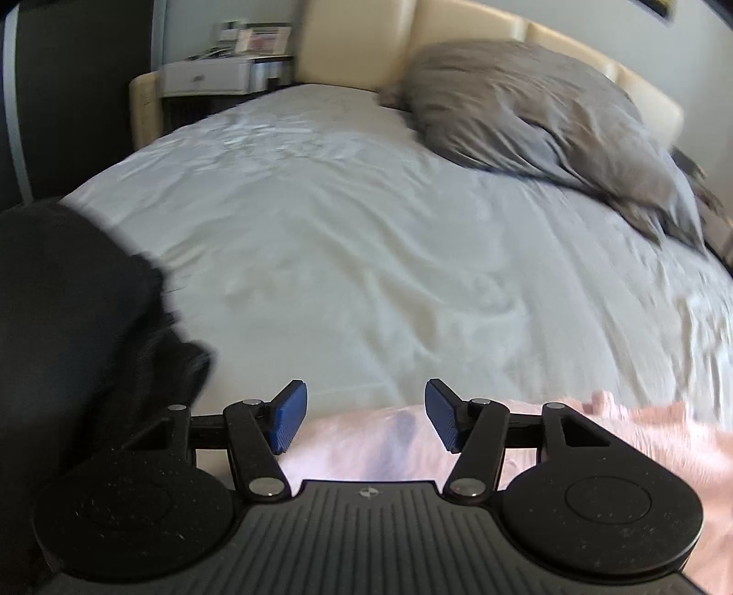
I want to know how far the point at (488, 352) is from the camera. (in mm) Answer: That's 265 mm.
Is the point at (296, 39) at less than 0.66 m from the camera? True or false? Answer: false
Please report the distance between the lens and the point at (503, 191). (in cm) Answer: About 58.4 cm from the camera.
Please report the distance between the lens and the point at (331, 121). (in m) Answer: Maybe 0.752 m.
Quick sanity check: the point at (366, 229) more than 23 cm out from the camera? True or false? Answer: true
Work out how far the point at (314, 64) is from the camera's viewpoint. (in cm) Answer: The point at (314, 64) sits about 122.9 cm away.
